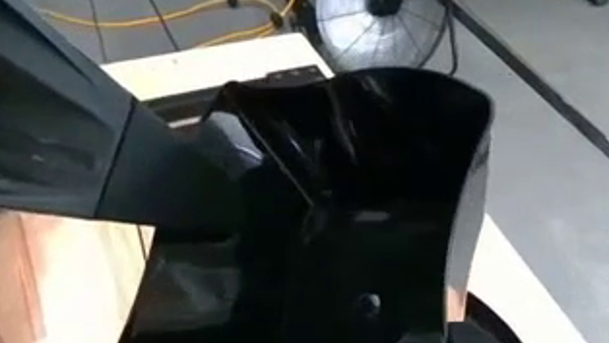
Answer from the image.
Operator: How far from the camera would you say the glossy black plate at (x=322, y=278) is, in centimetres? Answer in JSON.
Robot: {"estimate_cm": 15}
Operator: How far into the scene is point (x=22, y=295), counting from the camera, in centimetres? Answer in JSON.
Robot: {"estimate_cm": 52}
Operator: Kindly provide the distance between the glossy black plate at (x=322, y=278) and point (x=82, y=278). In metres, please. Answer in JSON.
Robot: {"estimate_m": 0.43}
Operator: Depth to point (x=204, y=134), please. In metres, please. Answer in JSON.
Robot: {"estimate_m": 0.16}
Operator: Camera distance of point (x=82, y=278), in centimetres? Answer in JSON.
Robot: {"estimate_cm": 53}
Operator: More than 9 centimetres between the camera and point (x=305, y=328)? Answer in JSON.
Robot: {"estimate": true}
